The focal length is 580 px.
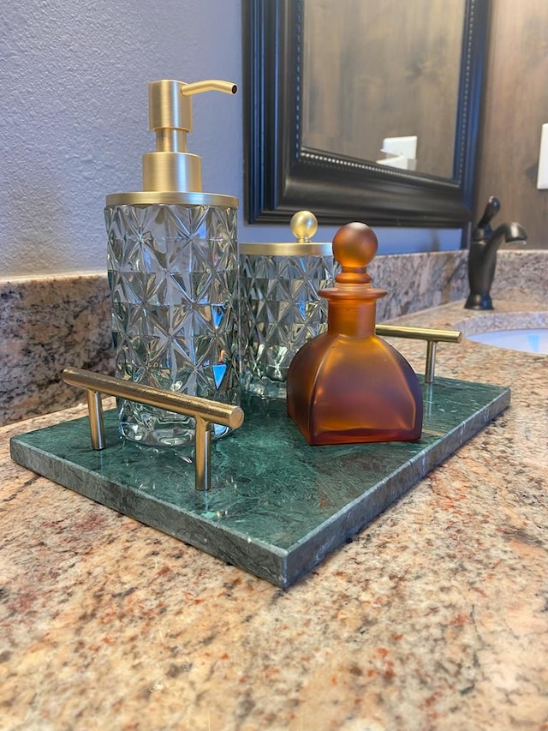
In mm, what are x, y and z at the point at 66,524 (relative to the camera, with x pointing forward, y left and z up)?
(309, 110, -84)

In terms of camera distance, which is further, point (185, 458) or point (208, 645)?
point (185, 458)

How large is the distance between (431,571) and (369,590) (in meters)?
0.03

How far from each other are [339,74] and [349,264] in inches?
23.5

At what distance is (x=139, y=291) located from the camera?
373 millimetres

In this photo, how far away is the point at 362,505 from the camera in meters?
0.30

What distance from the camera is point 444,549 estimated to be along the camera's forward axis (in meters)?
0.28

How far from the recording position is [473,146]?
50.0 inches

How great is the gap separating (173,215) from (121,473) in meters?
0.16

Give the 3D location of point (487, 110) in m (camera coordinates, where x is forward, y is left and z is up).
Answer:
(1.30, -0.48, 0.57)

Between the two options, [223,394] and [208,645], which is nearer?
[208,645]

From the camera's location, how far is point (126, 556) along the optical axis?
28 cm

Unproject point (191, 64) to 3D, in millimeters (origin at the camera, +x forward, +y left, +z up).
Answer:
(574, 81, 296)

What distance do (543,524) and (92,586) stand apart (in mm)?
231

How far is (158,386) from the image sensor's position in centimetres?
38

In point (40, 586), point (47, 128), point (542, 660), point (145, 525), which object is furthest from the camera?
point (47, 128)

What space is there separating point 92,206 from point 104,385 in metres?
0.23

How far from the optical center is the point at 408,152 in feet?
3.53

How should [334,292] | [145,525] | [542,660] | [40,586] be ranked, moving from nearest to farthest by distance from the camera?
[542,660] → [40,586] → [145,525] → [334,292]

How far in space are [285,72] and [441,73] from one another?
61 centimetres

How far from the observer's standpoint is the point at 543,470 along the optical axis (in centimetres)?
38

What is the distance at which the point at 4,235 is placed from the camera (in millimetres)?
443

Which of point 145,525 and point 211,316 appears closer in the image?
point 145,525
